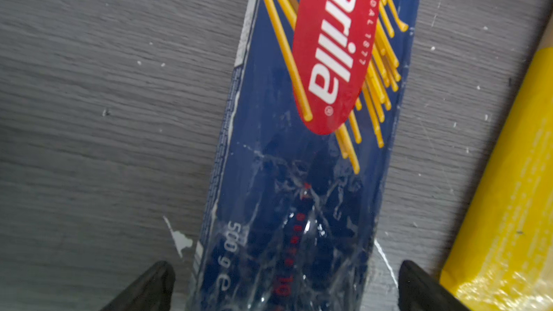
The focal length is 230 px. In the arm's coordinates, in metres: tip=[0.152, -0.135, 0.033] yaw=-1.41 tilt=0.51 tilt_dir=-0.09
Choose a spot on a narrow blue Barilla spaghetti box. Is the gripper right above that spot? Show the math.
Narrow blue Barilla spaghetti box: at (300, 159)
Where the gripper would land: (280, 276)
Error right in the picture ≈ 0.006 m
Error up in the picture ≈ 0.045 m
Picture right, in the arm's axes = (cos(yaw), sin(yaw)) = (cos(-1.41), sin(-1.41)) = (0.160, -0.987)
Picture up, in the arm's axes = (-sin(yaw), cos(yaw)) = (0.987, 0.160)
Move = error right × picture right + error up × picture up = 0.006 × (0.160, -0.987) + 0.045 × (0.987, 0.160) = (0.045, 0.001) m
New position = tip + move = (0.152, -0.135) + (0.045, 0.001) = (0.197, -0.134) m
Distance to move = √(0.045² + 0.001²) = 0.045 m
Lined up (within 0.02 m)? 0.045 ≥ 0.02, so no
